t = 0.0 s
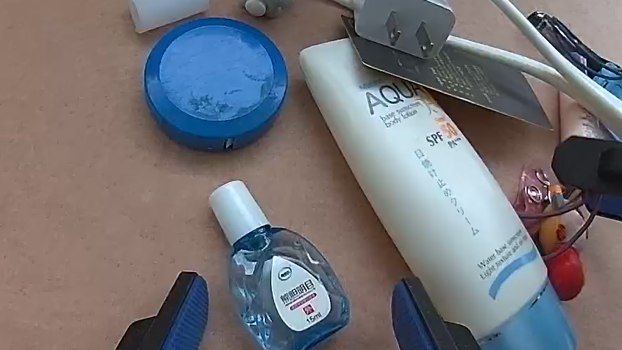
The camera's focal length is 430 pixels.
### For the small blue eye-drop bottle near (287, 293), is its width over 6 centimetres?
No

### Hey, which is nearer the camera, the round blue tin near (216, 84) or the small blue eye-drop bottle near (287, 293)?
The small blue eye-drop bottle is closer to the camera.

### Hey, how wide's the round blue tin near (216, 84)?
I'd put it at 4.9 centimetres.

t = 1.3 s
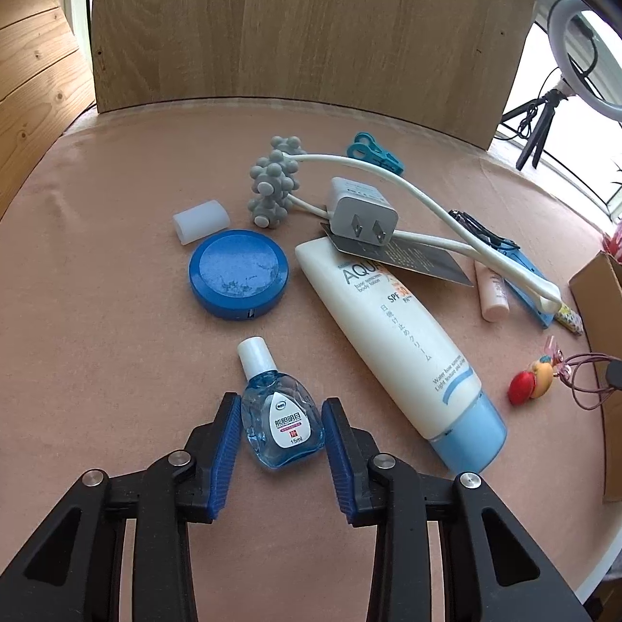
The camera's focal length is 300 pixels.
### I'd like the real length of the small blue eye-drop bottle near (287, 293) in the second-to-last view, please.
Best guess, 5.5 centimetres.

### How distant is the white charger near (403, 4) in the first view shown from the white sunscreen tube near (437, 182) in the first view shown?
Looks like 6.6 centimetres.

